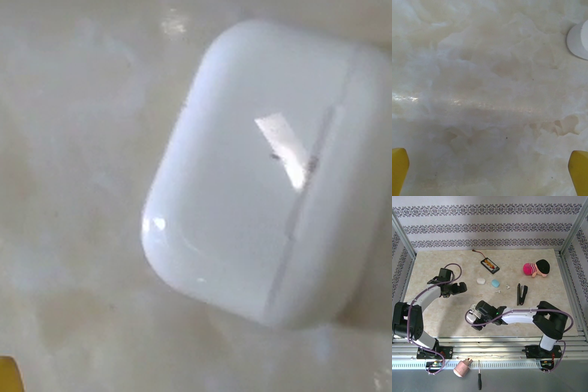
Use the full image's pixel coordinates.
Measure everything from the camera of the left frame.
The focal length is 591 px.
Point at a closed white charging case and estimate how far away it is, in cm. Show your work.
Pixel: (275, 173)
Endpoints: (230, 310), (319, 36)
Apparent span = sqrt((319 - 230)**2 + (310 - 36)**2) = 288 px
Real span ~ 5.5 cm
Depth = focal length * real span / apparent span = 591 * 5.5 / 288 = 11.3 cm
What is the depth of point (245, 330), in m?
0.124
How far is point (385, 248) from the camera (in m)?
0.127
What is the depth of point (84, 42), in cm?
13.6
